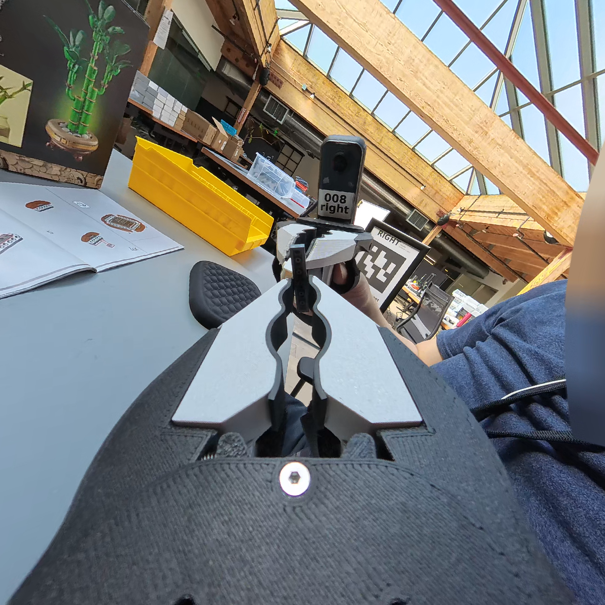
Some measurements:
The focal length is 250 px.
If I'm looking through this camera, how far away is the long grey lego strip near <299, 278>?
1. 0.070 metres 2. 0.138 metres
2
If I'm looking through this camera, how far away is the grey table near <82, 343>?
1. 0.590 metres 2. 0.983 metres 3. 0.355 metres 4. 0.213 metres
4
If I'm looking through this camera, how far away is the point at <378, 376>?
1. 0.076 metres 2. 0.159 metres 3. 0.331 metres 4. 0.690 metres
1
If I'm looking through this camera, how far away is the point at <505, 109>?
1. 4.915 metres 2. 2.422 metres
1
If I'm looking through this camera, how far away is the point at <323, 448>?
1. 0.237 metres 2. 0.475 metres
1
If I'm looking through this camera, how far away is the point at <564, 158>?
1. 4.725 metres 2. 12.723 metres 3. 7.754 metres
1
